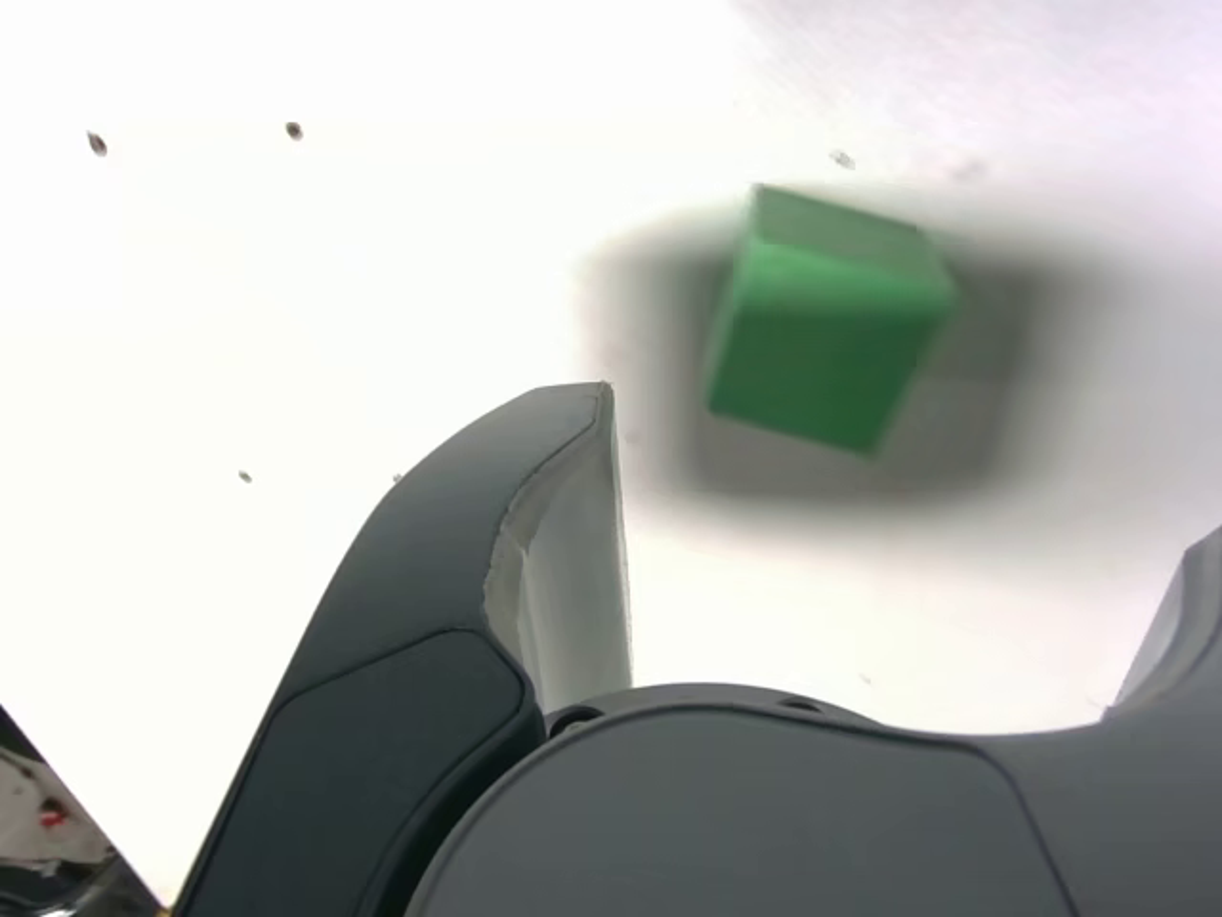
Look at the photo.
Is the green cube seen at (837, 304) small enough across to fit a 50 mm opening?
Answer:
Yes
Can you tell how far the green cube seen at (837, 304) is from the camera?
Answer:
The green cube seen at (837, 304) sits 144 mm from the camera.
